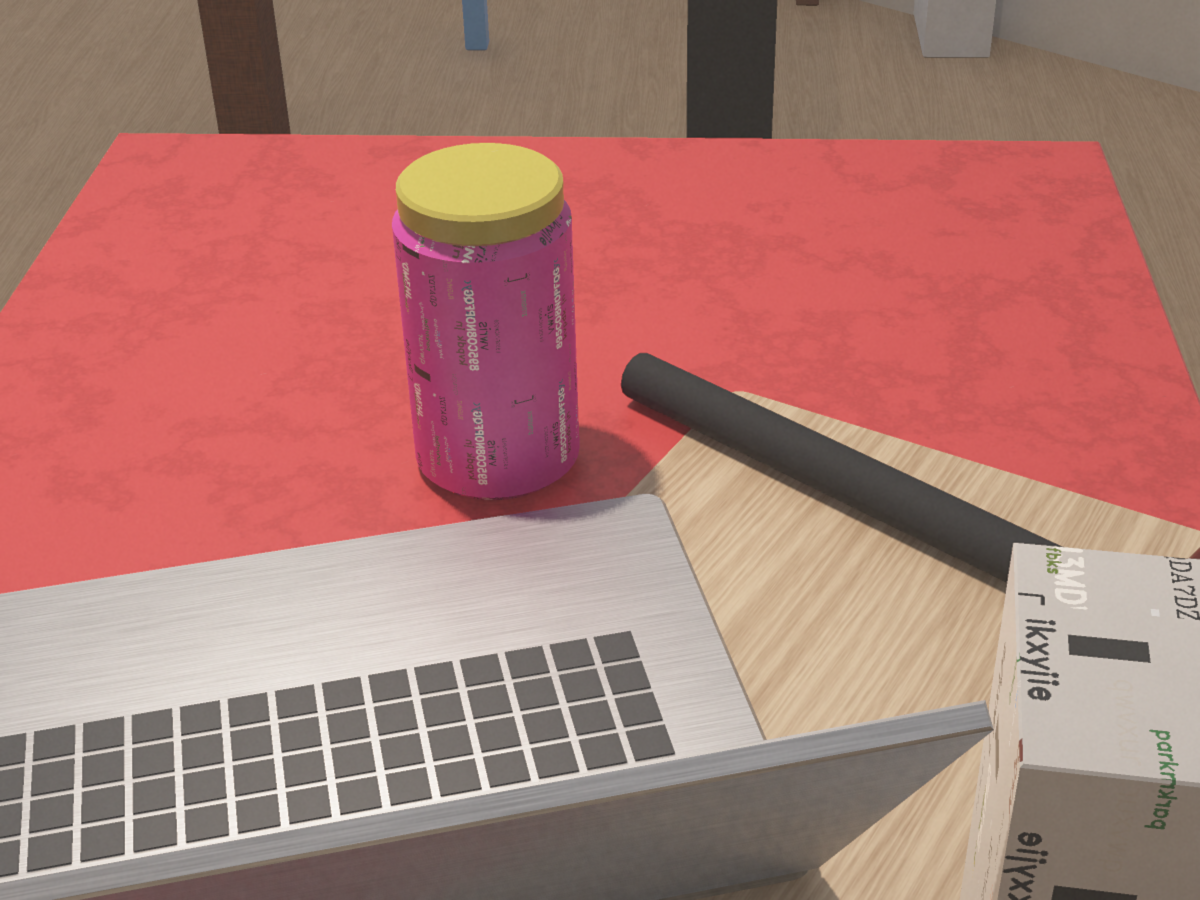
depth reading for the jar near 488,318	76.3 cm
depth reading for the laptop near 420,717	69.2 cm
depth reading for the spot at 1041,303	96.5 cm
depth reading for the spot at 1163,595	49.7 cm
depth reading for the spot at 6,874	63.0 cm
depth reading for the spot at 640,376	87.4 cm
the spot at 662,79 distance from lens	351.7 cm
the spot at 432,249 depth from viewpoint	75.1 cm
